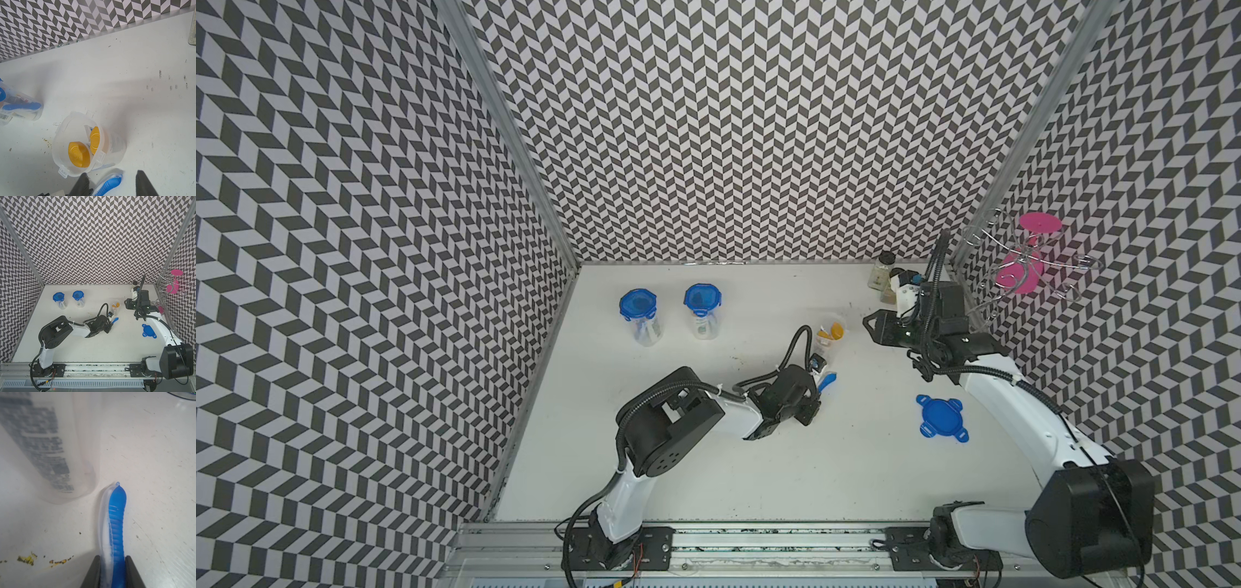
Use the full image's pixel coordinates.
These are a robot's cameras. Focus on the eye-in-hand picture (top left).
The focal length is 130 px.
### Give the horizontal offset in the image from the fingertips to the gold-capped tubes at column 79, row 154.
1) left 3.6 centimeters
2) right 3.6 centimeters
1) left 3.6 centimeters

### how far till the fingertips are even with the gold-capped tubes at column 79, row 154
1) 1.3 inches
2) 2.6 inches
2) 2.6 inches

